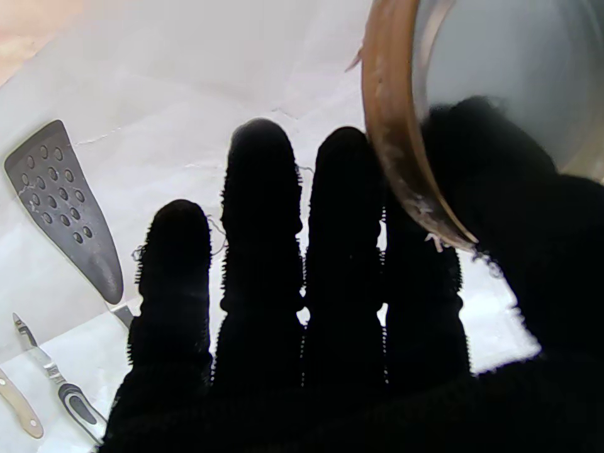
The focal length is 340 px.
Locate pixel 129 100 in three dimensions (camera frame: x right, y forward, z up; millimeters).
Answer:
(-134, 270, 99)

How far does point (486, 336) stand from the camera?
0.253 meters

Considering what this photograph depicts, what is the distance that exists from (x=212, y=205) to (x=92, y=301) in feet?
0.586

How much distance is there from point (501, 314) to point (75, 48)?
1.244ft

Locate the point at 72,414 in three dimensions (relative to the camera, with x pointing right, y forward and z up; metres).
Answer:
(-0.265, 0.402, -0.216)

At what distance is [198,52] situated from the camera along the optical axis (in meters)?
0.253

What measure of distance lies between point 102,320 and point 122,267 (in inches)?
2.77

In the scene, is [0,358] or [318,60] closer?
[318,60]

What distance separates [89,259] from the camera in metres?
0.332

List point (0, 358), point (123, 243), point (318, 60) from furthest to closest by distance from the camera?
1. point (0, 358)
2. point (123, 243)
3. point (318, 60)

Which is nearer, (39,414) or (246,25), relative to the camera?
(246,25)

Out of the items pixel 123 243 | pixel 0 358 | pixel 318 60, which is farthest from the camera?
pixel 0 358

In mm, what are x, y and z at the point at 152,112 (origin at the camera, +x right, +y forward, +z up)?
(-116, 269, 89)

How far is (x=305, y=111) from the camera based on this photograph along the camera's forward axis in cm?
24.8

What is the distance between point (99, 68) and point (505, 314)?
35.9cm

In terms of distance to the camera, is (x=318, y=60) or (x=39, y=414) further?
(x=39, y=414)

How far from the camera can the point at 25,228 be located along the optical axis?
34.4cm

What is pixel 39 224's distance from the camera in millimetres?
337

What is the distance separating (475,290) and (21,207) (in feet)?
1.355

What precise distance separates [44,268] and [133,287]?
105 mm

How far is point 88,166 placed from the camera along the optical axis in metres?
0.296

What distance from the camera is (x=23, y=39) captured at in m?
0.249

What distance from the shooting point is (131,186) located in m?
0.285
